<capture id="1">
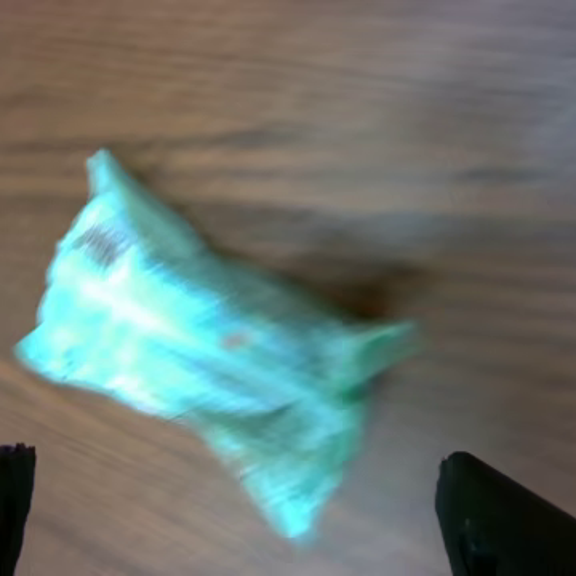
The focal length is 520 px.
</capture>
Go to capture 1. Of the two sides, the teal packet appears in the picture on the left.
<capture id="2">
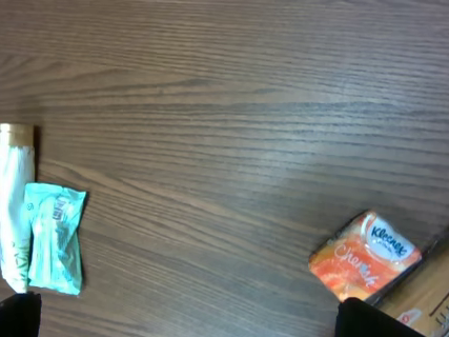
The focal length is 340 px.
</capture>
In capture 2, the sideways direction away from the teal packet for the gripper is right.
